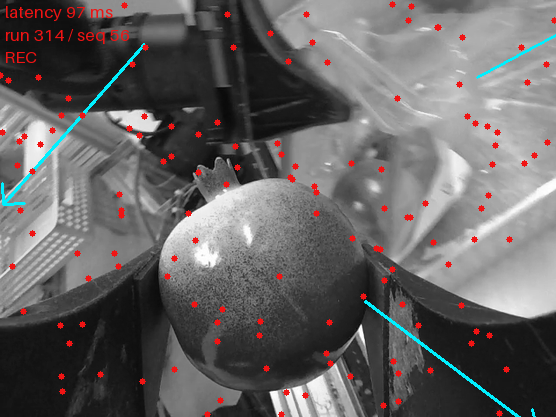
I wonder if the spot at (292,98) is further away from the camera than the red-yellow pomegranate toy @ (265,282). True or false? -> true
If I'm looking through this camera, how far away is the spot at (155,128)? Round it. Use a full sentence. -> The spot at (155,128) has a depth from the camera of 40 cm.
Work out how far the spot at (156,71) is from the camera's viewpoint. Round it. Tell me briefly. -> The spot at (156,71) is at a depth of 19 cm.
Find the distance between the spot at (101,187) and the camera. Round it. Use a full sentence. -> The distance from the camera to the spot at (101,187) is 76 cm.
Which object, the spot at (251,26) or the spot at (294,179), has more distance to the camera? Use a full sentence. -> Between the spot at (251,26) and the spot at (294,179), the more distant from the lens is the spot at (294,179).
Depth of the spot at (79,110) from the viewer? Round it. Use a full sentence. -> The picture puts the spot at (79,110) at a depth of 22 cm.
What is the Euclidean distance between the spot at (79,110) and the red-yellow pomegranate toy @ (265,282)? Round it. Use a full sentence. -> distance from the spot at (79,110) to the red-yellow pomegranate toy @ (265,282) is roughly 20 cm
